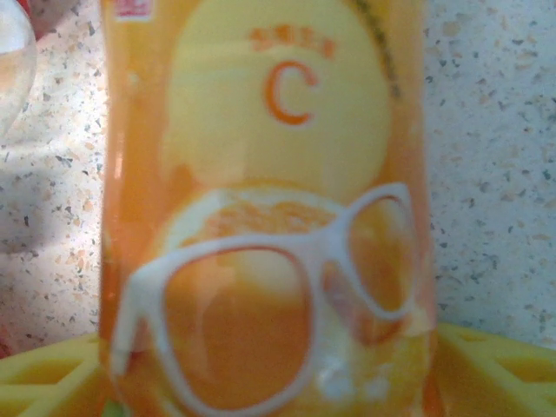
the orange-labelled bottle at (269,130) depth estimate (m)	0.057
distance from camera to the spot at (357,127) (m)	0.061
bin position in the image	Not visible
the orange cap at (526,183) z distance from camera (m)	Orange cap not visible
